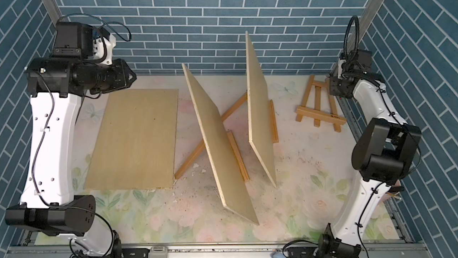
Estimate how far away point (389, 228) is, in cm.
82.1
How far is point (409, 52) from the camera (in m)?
0.842
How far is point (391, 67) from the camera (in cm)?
91.8
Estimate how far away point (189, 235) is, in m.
0.807
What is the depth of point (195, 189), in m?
0.891
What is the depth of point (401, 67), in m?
0.865
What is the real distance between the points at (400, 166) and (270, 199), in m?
0.416
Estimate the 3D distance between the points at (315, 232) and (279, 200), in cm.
13.3
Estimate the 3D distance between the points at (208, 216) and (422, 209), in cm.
64.8
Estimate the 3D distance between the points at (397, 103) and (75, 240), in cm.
101.1
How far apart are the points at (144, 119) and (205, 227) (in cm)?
47.8
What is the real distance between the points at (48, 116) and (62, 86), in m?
0.053
